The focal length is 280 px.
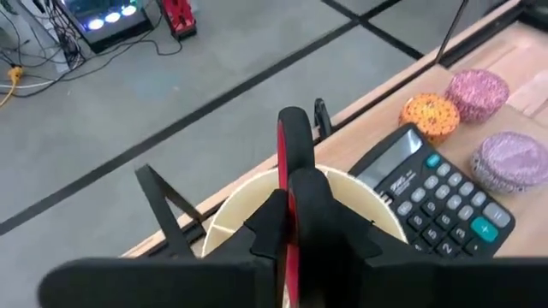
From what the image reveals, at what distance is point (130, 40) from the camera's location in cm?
221.2

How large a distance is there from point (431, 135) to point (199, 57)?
203.5 cm

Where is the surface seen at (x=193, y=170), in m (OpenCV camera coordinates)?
(-0.459, 0.077, 1.533)

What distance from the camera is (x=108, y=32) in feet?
6.568

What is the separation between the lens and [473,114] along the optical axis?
0.352 meters

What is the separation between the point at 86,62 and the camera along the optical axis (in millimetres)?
2218

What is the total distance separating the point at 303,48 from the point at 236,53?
49.4 centimetres

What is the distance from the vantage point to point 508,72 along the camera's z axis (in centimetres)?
46.8

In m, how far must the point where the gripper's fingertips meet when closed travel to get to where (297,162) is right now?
0.017

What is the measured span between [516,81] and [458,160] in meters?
0.238

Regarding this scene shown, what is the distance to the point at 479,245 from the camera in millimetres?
274

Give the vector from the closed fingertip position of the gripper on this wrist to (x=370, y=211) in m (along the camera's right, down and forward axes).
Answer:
(0.073, 0.030, 0.135)

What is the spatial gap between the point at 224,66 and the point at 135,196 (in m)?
1.073

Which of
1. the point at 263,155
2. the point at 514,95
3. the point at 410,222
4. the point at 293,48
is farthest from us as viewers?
the point at 293,48

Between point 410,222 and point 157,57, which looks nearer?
point 410,222

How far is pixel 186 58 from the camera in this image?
2.093 meters

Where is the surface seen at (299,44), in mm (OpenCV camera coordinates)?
(169, -825, 2019)

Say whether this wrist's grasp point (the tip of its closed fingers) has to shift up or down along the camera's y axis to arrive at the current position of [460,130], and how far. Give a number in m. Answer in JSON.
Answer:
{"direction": "up", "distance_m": 0.054}

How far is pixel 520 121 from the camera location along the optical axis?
1.191ft

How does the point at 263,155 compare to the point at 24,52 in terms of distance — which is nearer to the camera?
the point at 263,155

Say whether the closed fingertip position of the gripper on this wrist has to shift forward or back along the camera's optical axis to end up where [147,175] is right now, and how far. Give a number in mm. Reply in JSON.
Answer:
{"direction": "forward", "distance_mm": 127}

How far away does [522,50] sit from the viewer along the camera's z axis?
0.490m

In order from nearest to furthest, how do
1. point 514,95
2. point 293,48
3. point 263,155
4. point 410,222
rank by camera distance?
1. point 410,222
2. point 514,95
3. point 263,155
4. point 293,48

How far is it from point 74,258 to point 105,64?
153.0cm

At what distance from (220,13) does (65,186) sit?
177.8cm

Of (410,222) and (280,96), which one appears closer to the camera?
(410,222)

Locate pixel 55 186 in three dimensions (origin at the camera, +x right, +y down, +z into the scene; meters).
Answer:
(-1.273, 0.174, 1.578)
